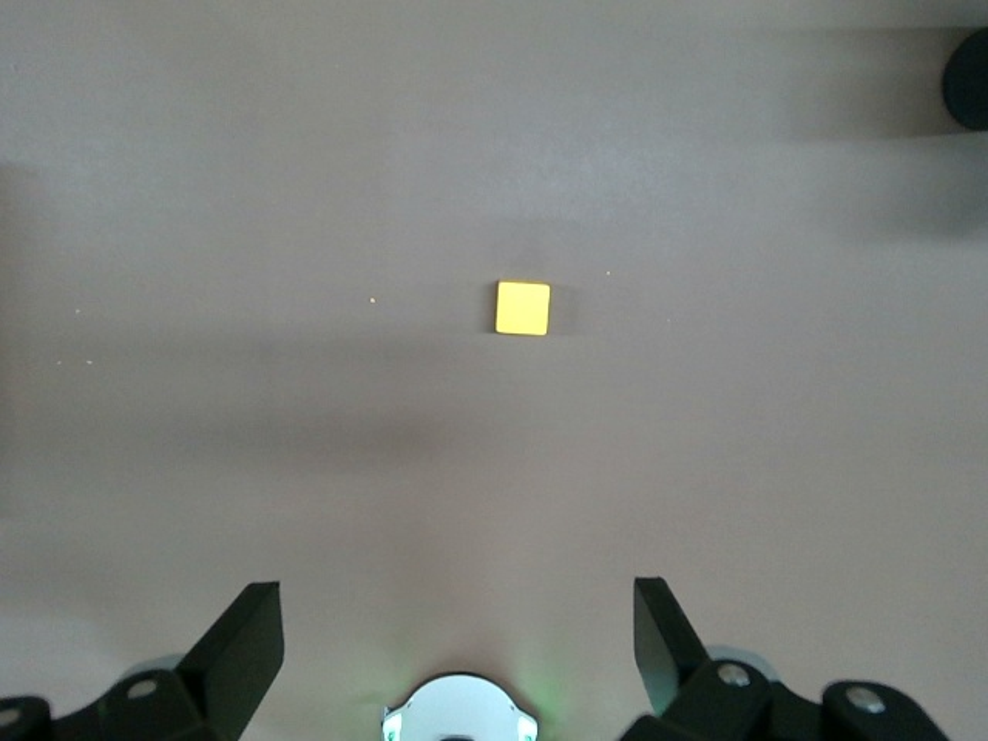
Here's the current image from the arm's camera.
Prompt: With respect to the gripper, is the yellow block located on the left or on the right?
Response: right

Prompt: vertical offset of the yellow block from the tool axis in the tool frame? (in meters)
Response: 0.080 m up

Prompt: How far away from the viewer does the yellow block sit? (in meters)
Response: 0.585 m

